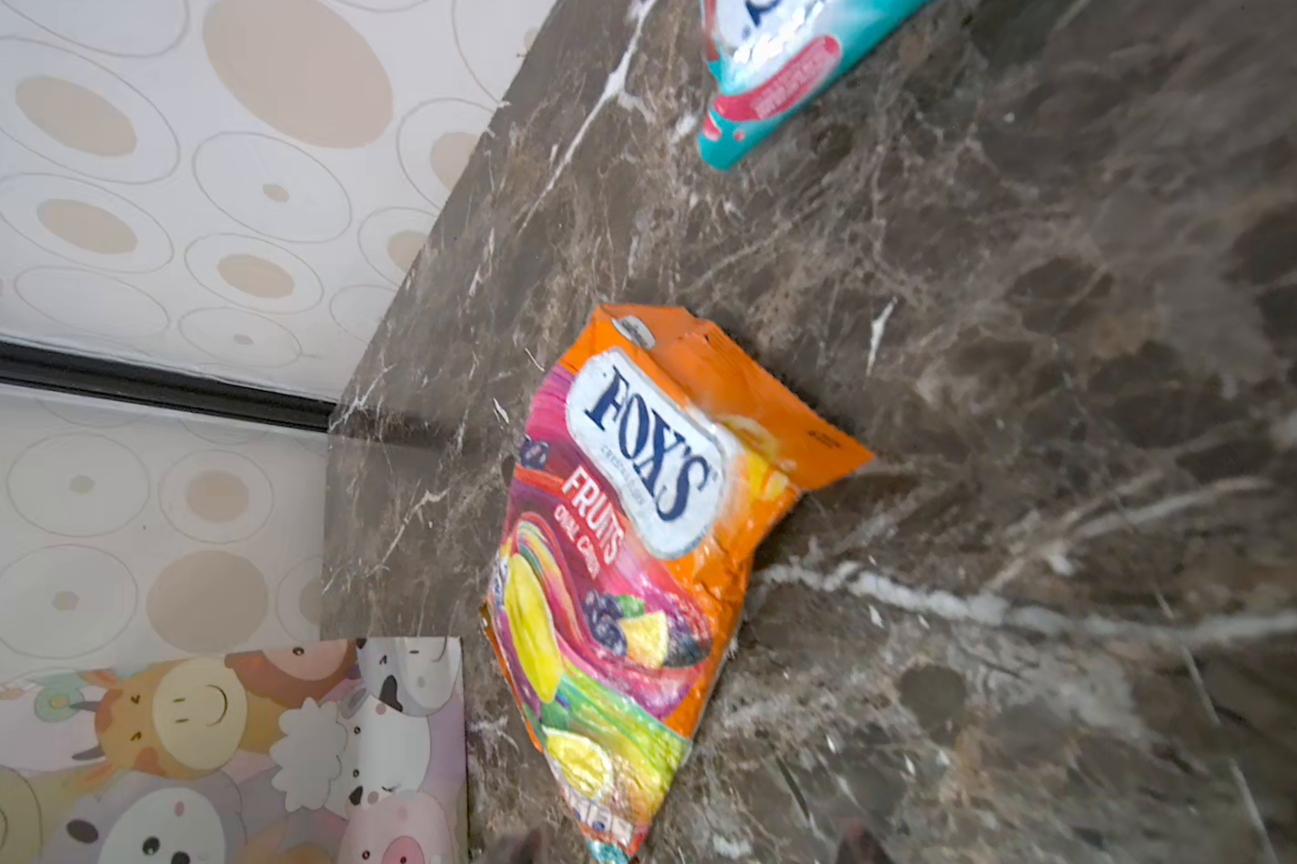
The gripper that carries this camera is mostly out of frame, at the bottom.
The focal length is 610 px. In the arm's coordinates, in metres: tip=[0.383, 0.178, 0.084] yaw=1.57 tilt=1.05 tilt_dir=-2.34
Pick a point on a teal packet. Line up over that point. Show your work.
Teal packet: pixel (790, 27)
Going straight down, the gripper lands at: (922, 788)
Error right in the image ≈ 0.001 m
Error up in the image ≈ 0.166 m
Image right, in the arm's axes = (cos(yaw), sin(yaw)) = (cos(1.57), sin(1.57)) = (0.001, 1.000)
Image up, in the arm's axes = (-sin(yaw), cos(yaw)) = (-1.000, 0.001)
Move = error right * image right + error up * image up = 0.001 * (0.001, 1.000) + 0.166 * (-1.000, 0.001) = (-0.166, 0.001) m
Goal = tip + move = (0.383, 0.178) + (-0.166, 0.001) = (0.217, 0.179) m
Distance to move = sqrt((-0.166)^2 + 0.001^2) = 0.166 m
Lined up already (within 0.02 m)? 0.166 >= 0.02, so no
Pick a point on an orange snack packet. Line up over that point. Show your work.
Orange snack packet: pixel (676, 447)
Going straight down, the gripper lands at: (922, 788)
Error right in the image ≈ -0.053 m
Error up in the image ≈ 0.082 m
Image right, in the arm's axes = (cos(yaw), sin(yaw)) = (cos(1.57), sin(1.57)) = (0.001, 1.000)
Image up, in the arm's axes = (-sin(yaw), cos(yaw)) = (-1.000, 0.001)
Move = error right * image right + error up * image up = -0.053 * (0.001, 1.000) + 0.082 * (-1.000, 0.001) = (-0.082, -0.053) m
Goal = tip + move = (0.383, 0.178) + (-0.082, -0.053) = (0.301, 0.125) m
Distance to move = sqrt((-0.082)^2 + (-0.053)^2) = 0.098 m
Lined up already (within 0.02 m)? 0.098 >= 0.02, so no
